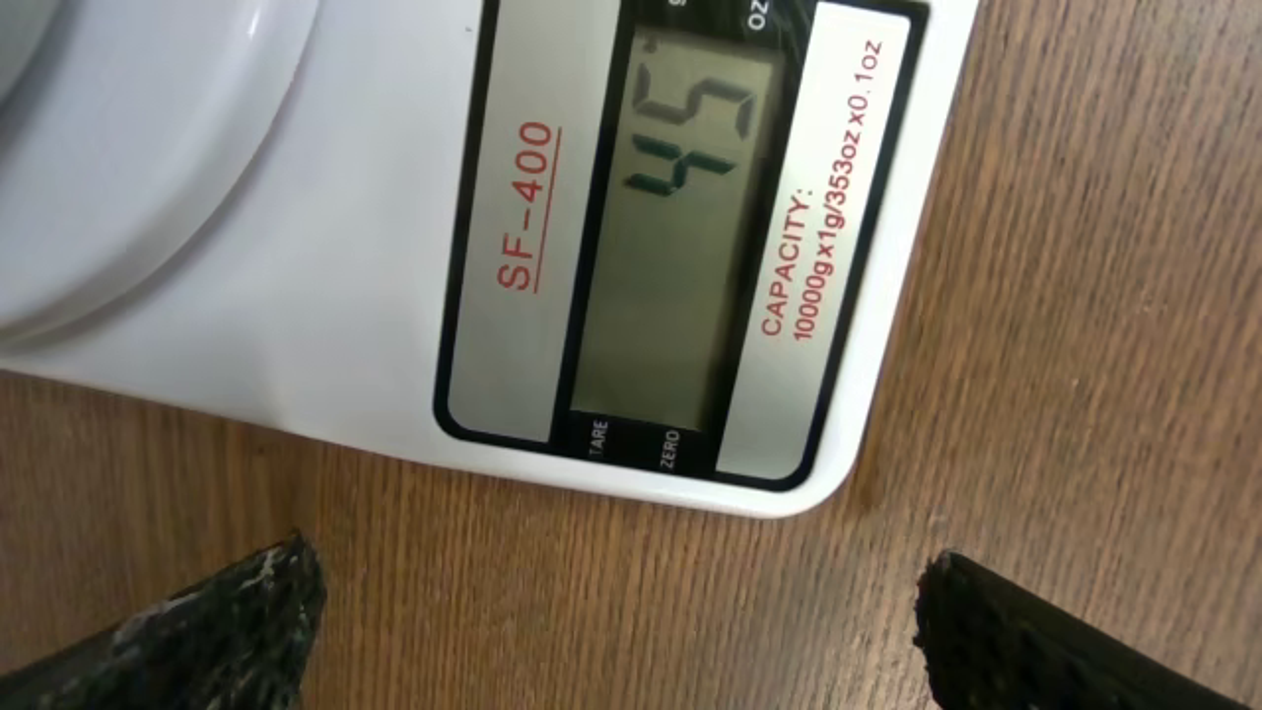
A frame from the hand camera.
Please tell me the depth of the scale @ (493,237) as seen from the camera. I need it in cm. The scale @ (493,237) sits about 8.7 centimeters away.
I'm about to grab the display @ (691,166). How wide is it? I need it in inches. The display @ (691,166): about 0.8 inches.
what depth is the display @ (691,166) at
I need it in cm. About 8.6 centimeters.
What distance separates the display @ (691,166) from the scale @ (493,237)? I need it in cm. It comes to 2.8 centimeters.
